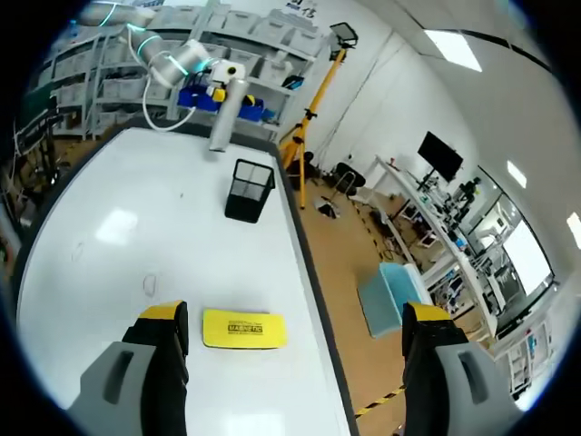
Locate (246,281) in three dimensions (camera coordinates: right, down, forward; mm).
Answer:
(-79, 94, 291)

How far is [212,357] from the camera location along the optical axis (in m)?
0.18

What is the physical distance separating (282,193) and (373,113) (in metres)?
2.61

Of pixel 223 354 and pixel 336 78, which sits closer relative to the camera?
pixel 223 354

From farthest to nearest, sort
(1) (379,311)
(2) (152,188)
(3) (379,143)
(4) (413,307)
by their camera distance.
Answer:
(3) (379,143), (1) (379,311), (2) (152,188), (4) (413,307)

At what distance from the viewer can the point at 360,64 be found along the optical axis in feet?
5.74

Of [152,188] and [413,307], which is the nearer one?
[413,307]

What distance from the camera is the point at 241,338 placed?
0.20 meters

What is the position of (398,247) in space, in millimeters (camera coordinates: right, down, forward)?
(1386, 339, 2308)

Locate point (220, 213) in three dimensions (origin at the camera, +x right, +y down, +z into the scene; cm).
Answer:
(-15.2, -1.7, 36.6)

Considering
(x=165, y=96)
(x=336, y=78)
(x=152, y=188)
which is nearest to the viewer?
(x=152, y=188)

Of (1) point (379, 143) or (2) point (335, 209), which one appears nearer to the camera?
(2) point (335, 209)

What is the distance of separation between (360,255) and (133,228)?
1.87 metres

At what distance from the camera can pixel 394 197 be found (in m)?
3.51

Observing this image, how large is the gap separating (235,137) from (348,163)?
250.1 cm

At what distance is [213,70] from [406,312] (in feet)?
1.89

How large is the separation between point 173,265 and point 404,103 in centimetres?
332.1

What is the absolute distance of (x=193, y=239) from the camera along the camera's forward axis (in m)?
0.30

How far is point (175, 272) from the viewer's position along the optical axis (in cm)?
24.3

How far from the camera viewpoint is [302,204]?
1.91 m

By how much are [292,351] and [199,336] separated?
0.14 metres

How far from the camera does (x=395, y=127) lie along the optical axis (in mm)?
2494

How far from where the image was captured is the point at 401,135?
8.557 ft
